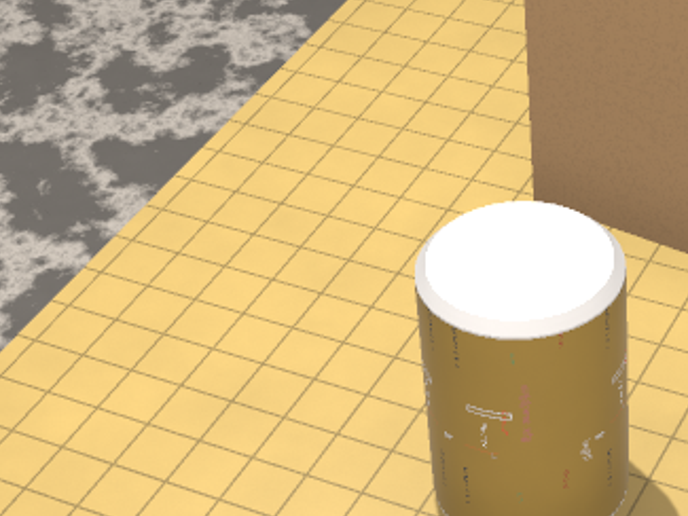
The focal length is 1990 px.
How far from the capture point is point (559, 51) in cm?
83.4

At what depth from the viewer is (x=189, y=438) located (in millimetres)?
797

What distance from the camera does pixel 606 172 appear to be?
858 millimetres

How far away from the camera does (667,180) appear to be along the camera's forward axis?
0.839 metres

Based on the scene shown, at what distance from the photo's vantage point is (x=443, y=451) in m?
0.722

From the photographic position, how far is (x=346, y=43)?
3.326ft

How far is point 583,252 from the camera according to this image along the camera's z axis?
689 mm
